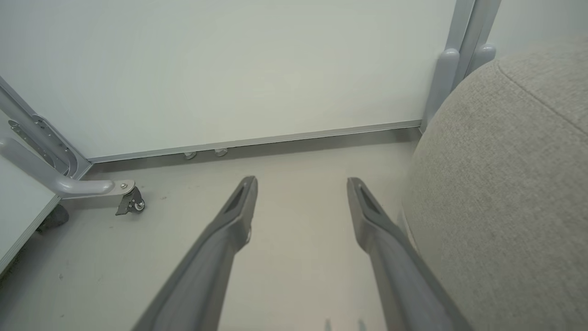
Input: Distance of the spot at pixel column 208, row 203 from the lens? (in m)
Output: Approximately 0.514 m
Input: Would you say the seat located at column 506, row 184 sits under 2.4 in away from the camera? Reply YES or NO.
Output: NO
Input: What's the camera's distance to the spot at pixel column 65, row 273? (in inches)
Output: Approximately 17.4 in
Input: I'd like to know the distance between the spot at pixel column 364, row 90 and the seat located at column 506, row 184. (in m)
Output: Approximately 0.347 m
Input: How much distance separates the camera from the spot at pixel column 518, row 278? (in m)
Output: Approximately 0.125 m
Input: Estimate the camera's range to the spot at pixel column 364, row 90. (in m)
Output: Approximately 0.449 m
